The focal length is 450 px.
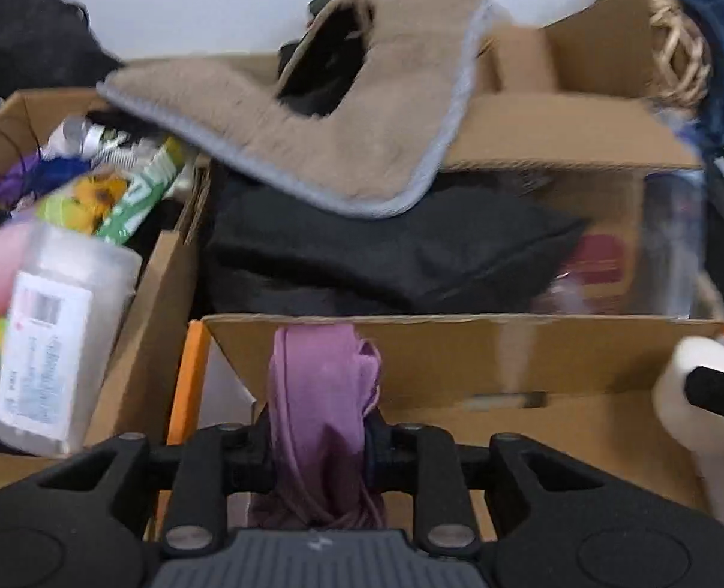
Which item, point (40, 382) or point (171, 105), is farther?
point (171, 105)

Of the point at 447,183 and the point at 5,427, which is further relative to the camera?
the point at 447,183

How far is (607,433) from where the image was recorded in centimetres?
23.4

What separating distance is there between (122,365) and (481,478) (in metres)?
0.128

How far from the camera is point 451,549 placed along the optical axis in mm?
57

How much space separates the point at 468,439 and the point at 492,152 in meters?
0.163

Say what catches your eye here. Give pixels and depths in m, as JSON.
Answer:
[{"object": "purple satin cloth", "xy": [320, 404], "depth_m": 0.102}, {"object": "tan mat", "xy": [326, 134], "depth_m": 0.268}]

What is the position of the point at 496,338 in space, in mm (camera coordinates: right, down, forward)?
(62, 20, 200)

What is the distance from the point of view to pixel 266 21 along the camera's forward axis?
543 mm

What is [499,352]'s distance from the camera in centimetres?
20.7

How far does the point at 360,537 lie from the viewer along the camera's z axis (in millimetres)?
60

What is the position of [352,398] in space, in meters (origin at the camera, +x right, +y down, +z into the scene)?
(-0.002, 0.025, 0.104)

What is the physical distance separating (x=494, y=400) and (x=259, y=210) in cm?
16.5

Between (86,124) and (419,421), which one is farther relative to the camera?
(86,124)

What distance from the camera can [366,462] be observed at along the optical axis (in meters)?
0.099

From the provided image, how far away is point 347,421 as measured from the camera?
0.334 ft

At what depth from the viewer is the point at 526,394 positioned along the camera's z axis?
0.241 metres

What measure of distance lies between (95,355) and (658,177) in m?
0.443
